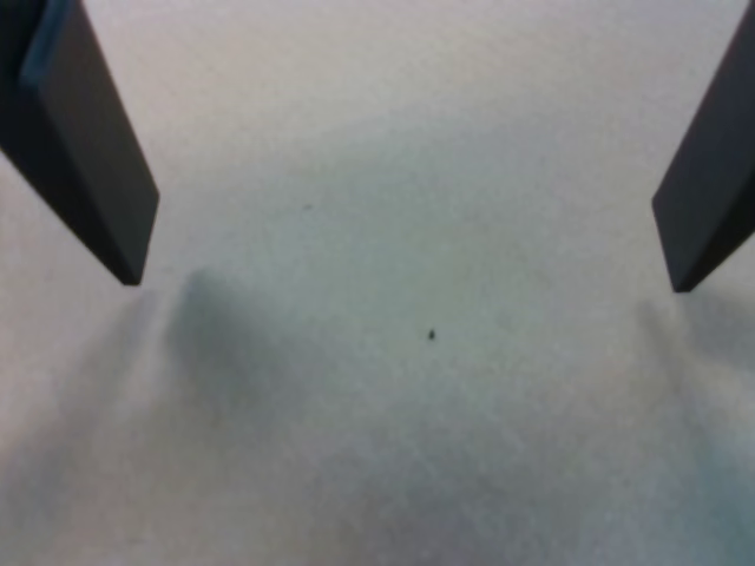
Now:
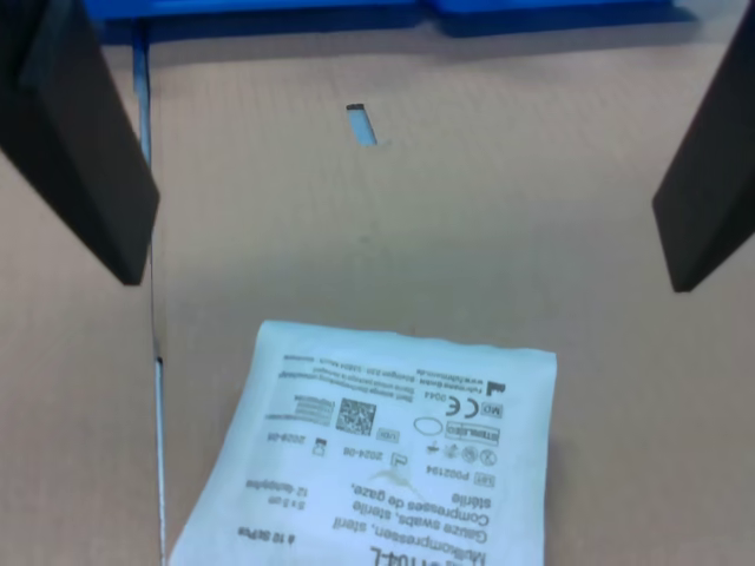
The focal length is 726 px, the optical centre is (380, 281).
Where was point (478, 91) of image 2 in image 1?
out of view
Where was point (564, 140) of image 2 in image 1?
out of view
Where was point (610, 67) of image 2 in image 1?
out of view
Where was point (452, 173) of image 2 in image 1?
out of view
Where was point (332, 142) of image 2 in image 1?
out of view
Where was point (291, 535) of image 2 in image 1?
out of view
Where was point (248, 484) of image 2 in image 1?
out of view
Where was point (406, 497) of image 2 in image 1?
out of view
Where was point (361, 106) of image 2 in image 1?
out of view
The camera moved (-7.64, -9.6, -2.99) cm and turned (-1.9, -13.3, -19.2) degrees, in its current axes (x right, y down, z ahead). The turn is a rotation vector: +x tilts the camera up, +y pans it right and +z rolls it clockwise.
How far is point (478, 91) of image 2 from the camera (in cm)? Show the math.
Match in image 1: out of view, so can't triangulate
Estimated depth ≈ 31.6 cm
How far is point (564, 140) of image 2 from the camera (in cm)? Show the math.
Match in image 1: out of view, so can't triangulate
Estimated depth ≈ 29.6 cm
